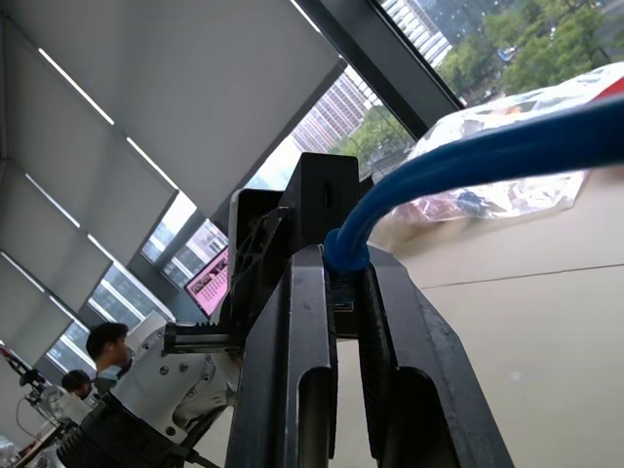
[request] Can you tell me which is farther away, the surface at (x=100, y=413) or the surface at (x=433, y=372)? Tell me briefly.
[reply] The surface at (x=100, y=413), it's more distant.
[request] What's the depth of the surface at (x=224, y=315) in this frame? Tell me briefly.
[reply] 18.2 cm.
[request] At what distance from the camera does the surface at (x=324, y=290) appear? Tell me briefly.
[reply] It's about 7.2 cm away.
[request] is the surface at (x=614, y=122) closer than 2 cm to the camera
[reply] No.
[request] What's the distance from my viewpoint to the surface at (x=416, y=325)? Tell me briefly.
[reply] Estimated at 6.6 cm.
